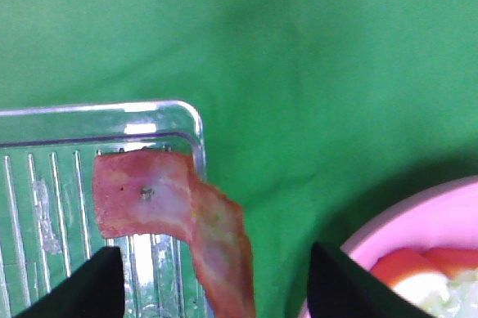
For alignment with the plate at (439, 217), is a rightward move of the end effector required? Yes
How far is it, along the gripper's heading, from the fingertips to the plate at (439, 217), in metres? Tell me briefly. The axial distance from the jaws to the plate at (439, 217) is 0.073 m.
